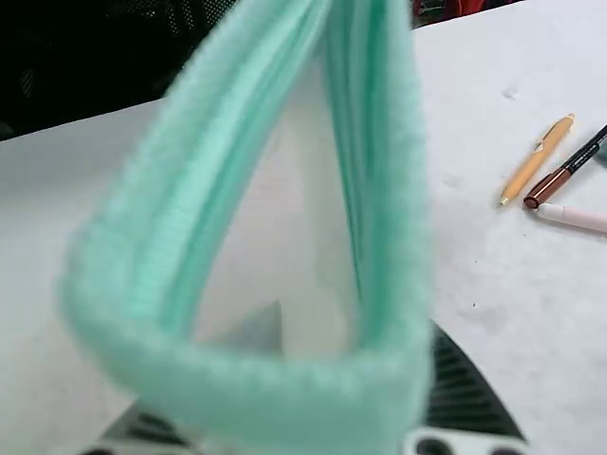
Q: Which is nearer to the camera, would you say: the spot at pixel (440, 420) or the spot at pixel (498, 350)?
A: The spot at pixel (440, 420).
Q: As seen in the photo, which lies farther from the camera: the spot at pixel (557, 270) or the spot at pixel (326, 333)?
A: The spot at pixel (557, 270).
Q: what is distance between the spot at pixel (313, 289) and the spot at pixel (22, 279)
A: 22.2 centimetres.
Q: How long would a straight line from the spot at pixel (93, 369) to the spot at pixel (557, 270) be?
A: 30.4 centimetres.
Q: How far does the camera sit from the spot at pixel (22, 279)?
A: 29.8 centimetres.
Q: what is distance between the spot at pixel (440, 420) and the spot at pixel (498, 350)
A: 21.6 centimetres.
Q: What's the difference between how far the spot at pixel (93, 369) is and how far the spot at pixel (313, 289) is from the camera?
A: 5.3 centimetres.
